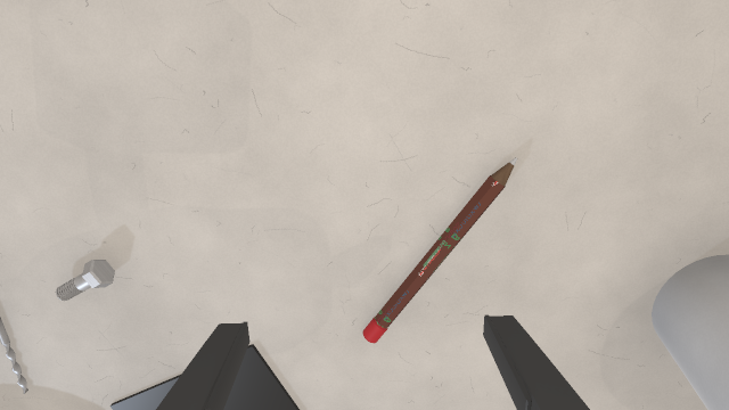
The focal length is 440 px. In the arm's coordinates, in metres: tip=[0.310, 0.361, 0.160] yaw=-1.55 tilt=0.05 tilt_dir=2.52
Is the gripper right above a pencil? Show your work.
Pencil: pixel (439, 252)
Where the gripper would land: (369, 203)
Gap right in the image ~ 0.032 m
Gap up in the image ~ -0.021 m
Image right, in the arm's axes = (cos(yaw), sin(yaw)) = (cos(-1.55), sin(-1.55)) = (0.021, -1.000)
Image up, in the arm's axes = (-sin(yaw), cos(yaw)) = (1.000, 0.021)
Move = gap right * image right + gap up * image up = 0.032 * (0.021, -1.000) + (-0.021) * (1.000, 0.021) = (-0.020, -0.032) m
Goal = tip + move = (0.310, 0.361) + (-0.020, -0.032) = (0.290, 0.329) m
Length of the move = sqrt((-0.020)**2 + (-0.032)**2) = 0.038 m
Lined up (within 0.02 m)? 0.038 >= 0.02, so no
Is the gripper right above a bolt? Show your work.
Bolt: pixel (90, 278)
Where the gripper would land: (369, 203)
Gap right in the image ~ -0.128 m
Gap up in the image ~ -0.029 m
Image right, in the arm's axes = (cos(yaw), sin(yaw)) = (cos(-1.55), sin(-1.55)) = (0.021, -1.000)
Image up, in the arm's axes = (-sin(yaw), cos(yaw)) = (1.000, 0.021)
Move = gap right * image right + gap up * image up = -0.128 * (0.021, -1.000) + (-0.029) * (1.000, 0.021) = (-0.032, 0.127) m
Goal = tip + move = (0.310, 0.361) + (-0.032, 0.127) = (0.278, 0.488) m
Length of the move = sqrt((-0.032)**2 + 0.127**2) = 0.131 m
Lined up (within 0.02 m)? 0.131 >= 0.02, so no
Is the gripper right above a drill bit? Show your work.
Drill bit: pixel (11, 357)
Where the gripper would land: (369, 203)
Gap right in the image ~ -0.189 m
Gap up in the image ~ -0.081 m
Image right, in the arm's axes = (cos(yaw), sin(yaw)) = (cos(-1.55), sin(-1.55)) = (0.021, -1.000)
Image up, in the arm's axes = (-sin(yaw), cos(yaw)) = (1.000, 0.021)
Move = gap right * image right + gap up * image up = -0.189 * (0.021, -1.000) + (-0.081) * (1.000, 0.021) = (-0.085, 0.187) m
Goal = tip + move = (0.310, 0.361) + (-0.085, 0.187) = (0.225, 0.548) m
Length of the move = sqrt((-0.085)**2 + 0.187**2) = 0.205 m
Lined up (within 0.02 m)? 0.205 >= 0.02, so no
